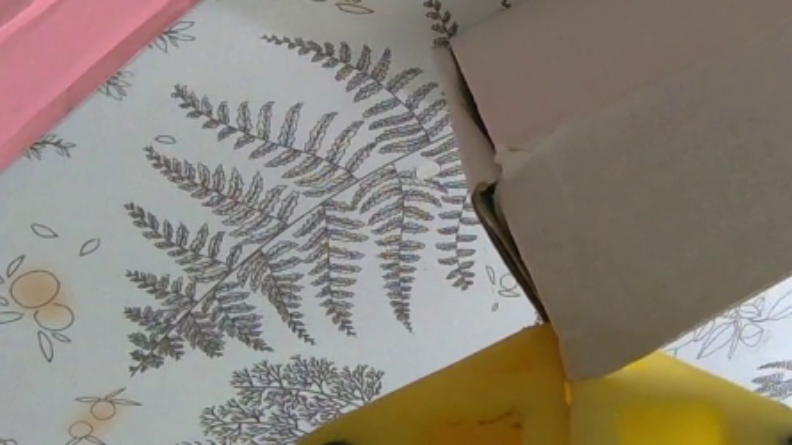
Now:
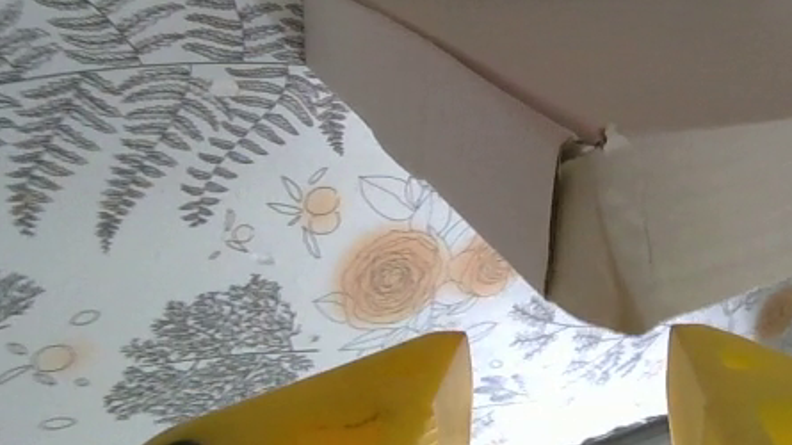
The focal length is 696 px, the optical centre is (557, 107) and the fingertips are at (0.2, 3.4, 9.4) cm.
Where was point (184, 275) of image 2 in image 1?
[479, 330]
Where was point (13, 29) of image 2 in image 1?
[264, 192]
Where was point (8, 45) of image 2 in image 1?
[267, 205]
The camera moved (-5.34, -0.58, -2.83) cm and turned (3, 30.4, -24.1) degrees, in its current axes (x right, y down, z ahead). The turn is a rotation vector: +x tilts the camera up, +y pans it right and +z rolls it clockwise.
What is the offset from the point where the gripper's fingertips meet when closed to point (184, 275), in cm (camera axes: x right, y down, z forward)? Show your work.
In image 1: (479, 330)
Lens distortion: small
With the camera's turn undone = (479, 330) rotated by (-3, -30.4, 24.1) degrees = (-93, 280)
Shift in x = -93 - 184 = -277 px
Pixels from centre = -93 - 557 = -650 px
Depth = (focal length · move right - pixels from centre · move ahead) / shift = (696 · (-5.34) - (-650) · (-2.83)) / (-277) = (-3716.64 - 1839.5) / (-277) = -5556.14 / (-277) = 20.1 cm
Right of the camera = (x - centre x) · depth / focal length = (184 - 557) · 20.1 / 696 = -10.8 cm
Down from the camera = (y - centre y) · depth / focal length = (275 - 107) · 20.1 / 696 = 4.9 cm
Offset = (right, down, depth) - fingertips = (-10.8, 4.9, 20.1) - (0.2, 3.4, 9.4) = (-11.0, 1.5, 10.7) cm
Is that point where the fingertips would close? no
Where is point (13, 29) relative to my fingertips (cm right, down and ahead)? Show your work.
In image 1: (264, 192)
Lens distortion: small
With the camera's turn undone = (264, 192) rotated by (-3, -30.4, 24.1) degrees = (-392, -20)
Shift in x = -392 - 13 = -405 px
Pixels from centre = -392 - 557 = -949 px
Depth = (focal length · move right - pixels from centre · move ahead) / shift = (696 · (-5.34) - (-949) · (-2.83)) / (-405) = (-3716.64 - 2685.67) / (-405) = -6402.31 / (-405) = 15.8 cm
Right of the camera ≈ -12.5 cm
Down from the camera ≈ -1.8 cm
Offset = (right, down, depth) - fingertips = (-12.5, -1.8, 15.8) - (0.2, 3.4, 9.4) = (-12.7, -5.2, 6.4) cm
Is that point where the fingertips would close? no
